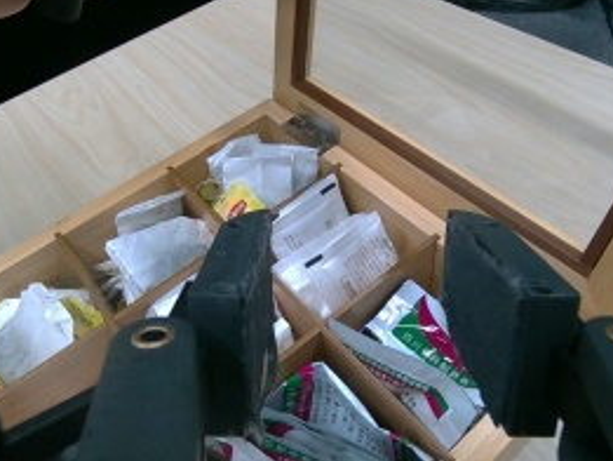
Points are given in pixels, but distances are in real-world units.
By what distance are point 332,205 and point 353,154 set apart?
32 millimetres

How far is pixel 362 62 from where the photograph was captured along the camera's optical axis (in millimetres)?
465

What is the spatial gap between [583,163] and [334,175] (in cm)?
19.8

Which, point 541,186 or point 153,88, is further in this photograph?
point 153,88

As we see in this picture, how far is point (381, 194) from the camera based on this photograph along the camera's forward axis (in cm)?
26.1

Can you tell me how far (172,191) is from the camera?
300 mm

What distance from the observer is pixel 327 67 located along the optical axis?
468 mm

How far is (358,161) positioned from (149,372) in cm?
22.8

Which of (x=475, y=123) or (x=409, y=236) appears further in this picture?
(x=475, y=123)

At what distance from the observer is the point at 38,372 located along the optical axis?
225 millimetres

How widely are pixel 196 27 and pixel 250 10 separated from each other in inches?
2.44

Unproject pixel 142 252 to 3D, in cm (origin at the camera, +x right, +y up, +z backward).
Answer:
(-8.1, -1.1, -25.5)

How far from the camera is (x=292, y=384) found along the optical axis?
205mm

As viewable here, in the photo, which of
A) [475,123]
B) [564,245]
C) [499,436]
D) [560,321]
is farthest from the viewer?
[475,123]

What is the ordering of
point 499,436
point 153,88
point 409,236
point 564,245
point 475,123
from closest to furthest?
point 499,436 → point 564,245 → point 409,236 → point 475,123 → point 153,88

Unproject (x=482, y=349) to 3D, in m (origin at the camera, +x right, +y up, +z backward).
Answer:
(0.029, -0.019, -0.083)

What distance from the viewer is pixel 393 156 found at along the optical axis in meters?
0.259

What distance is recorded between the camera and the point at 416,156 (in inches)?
9.92

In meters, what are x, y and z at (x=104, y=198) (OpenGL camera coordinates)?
(-0.113, 0.018, -0.286)

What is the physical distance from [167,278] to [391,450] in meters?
0.126

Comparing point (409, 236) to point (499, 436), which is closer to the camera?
point (499, 436)

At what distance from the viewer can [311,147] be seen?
0.294 m

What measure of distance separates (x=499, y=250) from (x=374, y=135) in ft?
0.628
